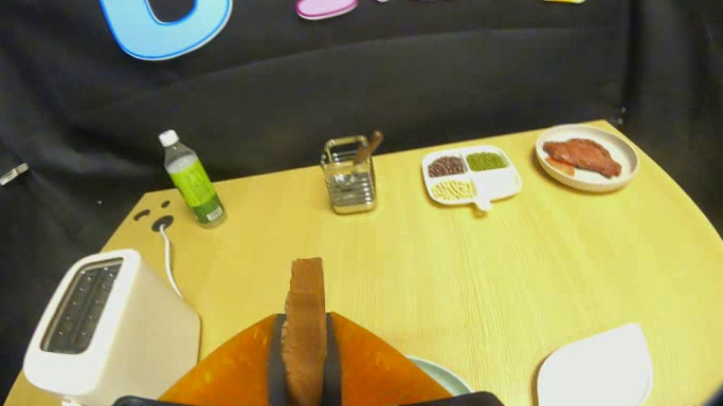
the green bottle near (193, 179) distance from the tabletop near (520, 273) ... 546 millimetres
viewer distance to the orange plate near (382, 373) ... 97 millimetres
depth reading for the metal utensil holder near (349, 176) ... 544 millimetres
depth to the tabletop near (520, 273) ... 403 millimetres
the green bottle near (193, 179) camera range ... 562 millimetres
